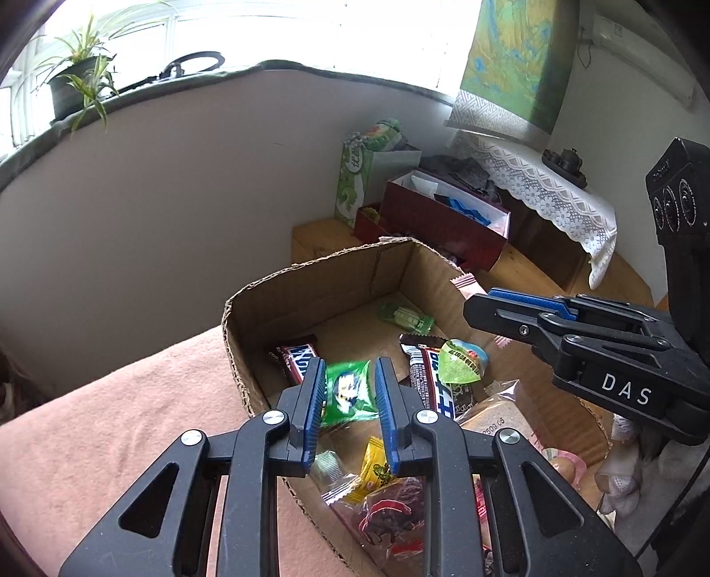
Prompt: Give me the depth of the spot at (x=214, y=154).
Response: Around 46.4 centimetres.

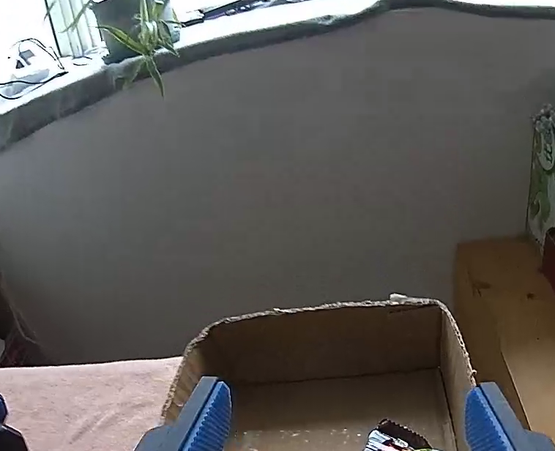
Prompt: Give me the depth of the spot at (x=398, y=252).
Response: Around 81.6 centimetres.

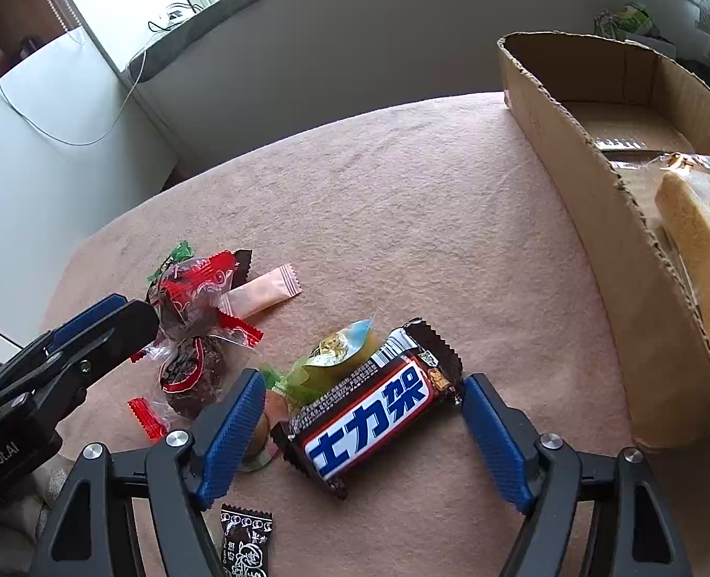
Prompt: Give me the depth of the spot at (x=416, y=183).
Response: Around 18.7 centimetres.

